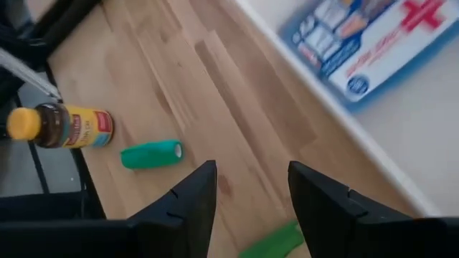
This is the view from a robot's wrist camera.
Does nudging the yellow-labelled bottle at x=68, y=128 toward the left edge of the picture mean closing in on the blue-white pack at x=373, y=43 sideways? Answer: No
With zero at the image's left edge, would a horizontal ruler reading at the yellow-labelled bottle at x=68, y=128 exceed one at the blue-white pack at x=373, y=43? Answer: No
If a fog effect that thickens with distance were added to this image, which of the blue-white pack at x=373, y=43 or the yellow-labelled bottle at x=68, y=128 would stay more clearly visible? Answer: The blue-white pack
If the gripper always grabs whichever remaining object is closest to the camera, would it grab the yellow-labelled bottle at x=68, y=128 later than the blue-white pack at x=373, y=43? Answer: Yes
